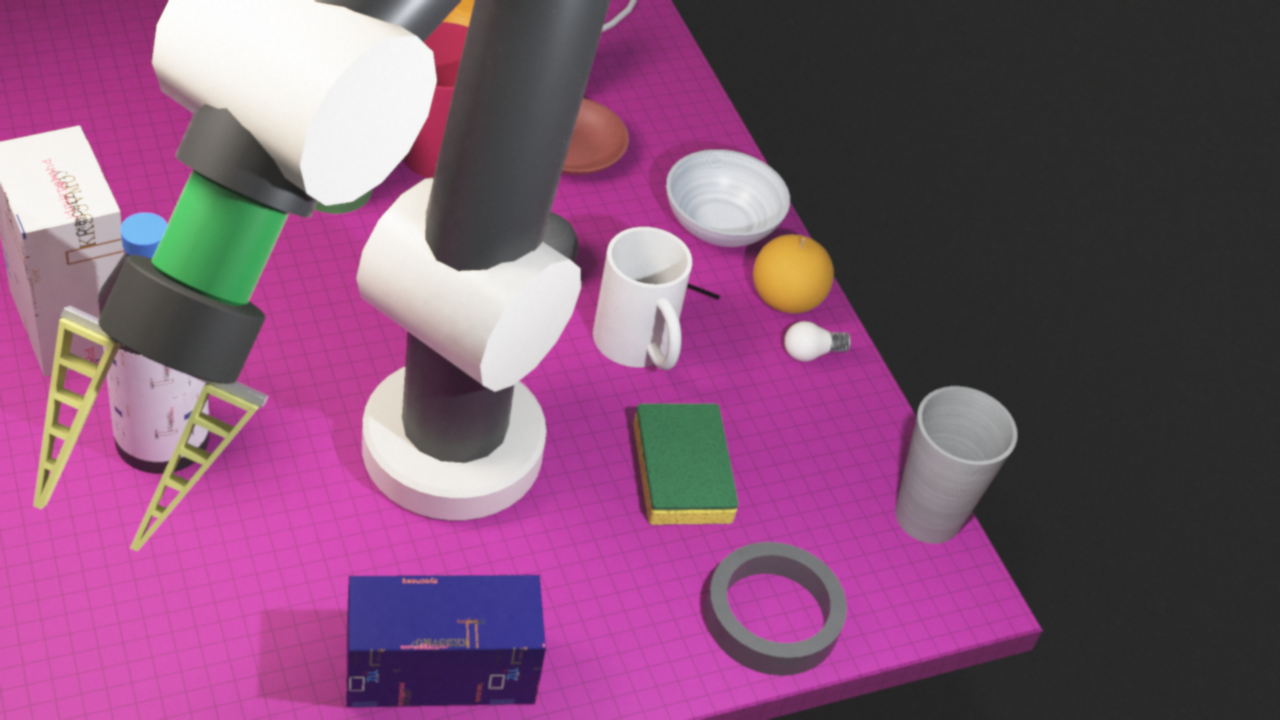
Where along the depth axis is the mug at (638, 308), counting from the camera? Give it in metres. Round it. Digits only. 1.4
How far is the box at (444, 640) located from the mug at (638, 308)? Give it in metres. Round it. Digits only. 0.3
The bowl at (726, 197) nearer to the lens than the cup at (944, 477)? no
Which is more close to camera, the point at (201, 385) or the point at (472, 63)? point at (472, 63)
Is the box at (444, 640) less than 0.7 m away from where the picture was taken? no
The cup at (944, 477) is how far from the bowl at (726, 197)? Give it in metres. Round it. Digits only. 0.4
